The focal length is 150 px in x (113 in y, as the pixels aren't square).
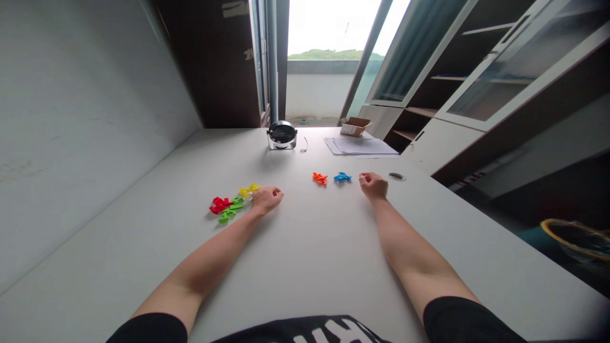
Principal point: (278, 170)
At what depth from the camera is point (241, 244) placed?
13.65 inches

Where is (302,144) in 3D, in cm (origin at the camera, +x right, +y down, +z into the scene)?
(13.8, -19.9, 85.8)

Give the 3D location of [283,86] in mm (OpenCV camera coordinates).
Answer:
(52, -1310, 1735)

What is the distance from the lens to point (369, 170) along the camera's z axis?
0.651 metres

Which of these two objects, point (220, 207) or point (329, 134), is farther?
point (329, 134)

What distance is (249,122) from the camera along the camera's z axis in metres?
1.097

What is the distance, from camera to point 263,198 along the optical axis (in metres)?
0.451

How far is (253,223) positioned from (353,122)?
3.174 feet

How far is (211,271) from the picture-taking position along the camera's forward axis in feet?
0.936

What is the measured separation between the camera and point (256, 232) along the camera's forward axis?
15.02 inches

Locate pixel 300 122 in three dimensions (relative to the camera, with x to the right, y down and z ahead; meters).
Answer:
(0.441, -1.310, 3.018)

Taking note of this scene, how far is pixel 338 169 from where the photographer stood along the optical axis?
652 mm

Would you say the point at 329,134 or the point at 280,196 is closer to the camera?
the point at 280,196

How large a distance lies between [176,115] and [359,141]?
109.2 cm

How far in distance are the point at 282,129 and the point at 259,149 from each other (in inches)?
7.56

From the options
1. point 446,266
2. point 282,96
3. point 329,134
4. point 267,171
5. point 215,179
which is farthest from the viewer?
point 282,96

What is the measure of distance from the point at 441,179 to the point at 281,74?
215.2 centimetres

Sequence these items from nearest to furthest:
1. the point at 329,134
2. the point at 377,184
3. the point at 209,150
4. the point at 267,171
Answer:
the point at 377,184, the point at 267,171, the point at 209,150, the point at 329,134

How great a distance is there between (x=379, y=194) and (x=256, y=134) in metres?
0.850

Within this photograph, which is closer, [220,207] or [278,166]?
[220,207]

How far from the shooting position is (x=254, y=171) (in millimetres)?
642

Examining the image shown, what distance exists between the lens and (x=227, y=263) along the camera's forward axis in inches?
12.21

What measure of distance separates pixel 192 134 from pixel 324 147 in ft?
2.920
